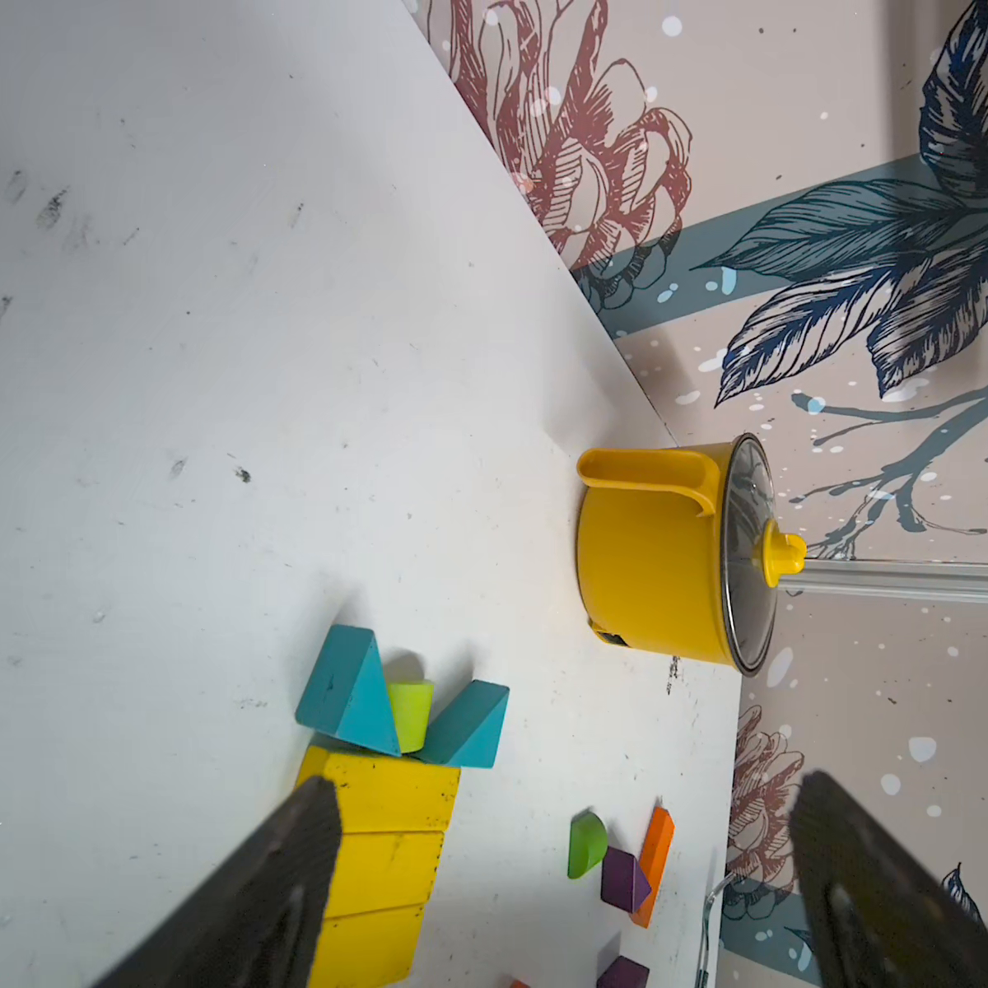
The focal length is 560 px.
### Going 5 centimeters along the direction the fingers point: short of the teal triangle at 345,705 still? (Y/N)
Y.

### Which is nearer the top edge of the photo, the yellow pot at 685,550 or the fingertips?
The yellow pot at 685,550 is nearer the top of the photo than the fingertips.

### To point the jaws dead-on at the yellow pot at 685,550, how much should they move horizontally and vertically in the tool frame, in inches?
The alignment correction needed for the yellow pot at 685,550 in the tool frame is 3.3 inches right and 4.8 inches down.

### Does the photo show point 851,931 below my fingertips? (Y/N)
Y.

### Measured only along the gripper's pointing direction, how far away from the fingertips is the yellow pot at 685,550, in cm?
The yellow pot at 685,550: 25.7 centimeters.

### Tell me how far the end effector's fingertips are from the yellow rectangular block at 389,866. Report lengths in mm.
220 millimeters from the fingertips.

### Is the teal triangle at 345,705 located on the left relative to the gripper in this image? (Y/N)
Y.

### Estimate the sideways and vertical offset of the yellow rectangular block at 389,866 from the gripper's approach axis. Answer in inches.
To line the gripper up with the yellow rectangular block at 389,866 in its own frame, it should move 3.2 inches left and 7.1 inches down.

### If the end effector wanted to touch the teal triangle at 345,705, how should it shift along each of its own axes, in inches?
The TCP reaches the teal triangle at 345,705 after a tool-frame translation of 3.5 inches left, 3.6 inches down and 4.1 inches forward.

